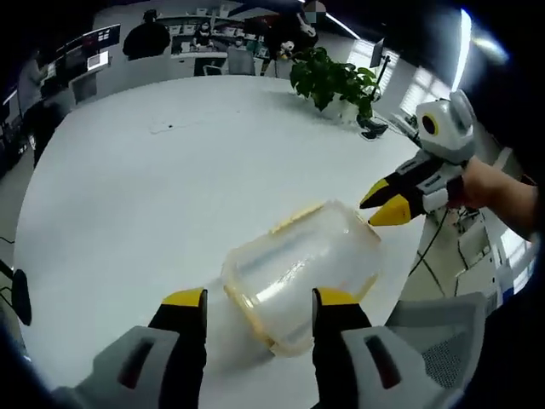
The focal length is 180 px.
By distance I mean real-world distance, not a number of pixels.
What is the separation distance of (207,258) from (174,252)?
1.70 inches

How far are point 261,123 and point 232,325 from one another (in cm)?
47.3

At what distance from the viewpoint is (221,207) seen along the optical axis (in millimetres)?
261

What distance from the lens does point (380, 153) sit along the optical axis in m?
0.579

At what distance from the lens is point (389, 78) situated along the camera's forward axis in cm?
324.1

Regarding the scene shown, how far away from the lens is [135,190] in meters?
0.240

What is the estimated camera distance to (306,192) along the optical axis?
324 mm

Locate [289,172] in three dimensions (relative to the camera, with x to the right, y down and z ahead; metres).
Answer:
(0.043, -0.067, 0.351)

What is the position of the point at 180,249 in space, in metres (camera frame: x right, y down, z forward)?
(-0.111, 0.054, 0.205)

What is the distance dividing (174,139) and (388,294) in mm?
519

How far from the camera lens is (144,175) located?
0.863 feet

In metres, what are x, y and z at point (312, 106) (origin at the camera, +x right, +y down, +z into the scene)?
(0.206, -0.460, 0.721)

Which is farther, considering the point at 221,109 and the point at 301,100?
the point at 301,100

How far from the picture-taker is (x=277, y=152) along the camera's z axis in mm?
387

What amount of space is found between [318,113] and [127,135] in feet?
2.270

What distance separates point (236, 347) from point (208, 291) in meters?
0.072

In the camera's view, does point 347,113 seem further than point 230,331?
Yes

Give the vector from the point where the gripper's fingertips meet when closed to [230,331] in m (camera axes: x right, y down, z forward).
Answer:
(-0.038, 0.085, 0.034)

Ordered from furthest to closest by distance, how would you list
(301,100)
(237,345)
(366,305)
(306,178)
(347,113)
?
(301,100) → (347,113) → (306,178) → (366,305) → (237,345)

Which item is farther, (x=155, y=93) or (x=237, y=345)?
(x=155, y=93)

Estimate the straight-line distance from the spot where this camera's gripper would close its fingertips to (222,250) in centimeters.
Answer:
10.9

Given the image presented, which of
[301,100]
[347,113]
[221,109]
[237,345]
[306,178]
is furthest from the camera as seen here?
[301,100]

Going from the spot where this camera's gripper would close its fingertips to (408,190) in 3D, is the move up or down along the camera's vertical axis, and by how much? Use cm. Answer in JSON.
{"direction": "up", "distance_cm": 6.8}

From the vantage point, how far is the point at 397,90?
327.0cm

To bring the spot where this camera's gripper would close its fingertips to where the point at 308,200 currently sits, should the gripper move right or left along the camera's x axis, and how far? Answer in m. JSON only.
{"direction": "right", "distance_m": 0.074}

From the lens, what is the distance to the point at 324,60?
478 millimetres

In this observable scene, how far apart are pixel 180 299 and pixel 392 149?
94.2cm
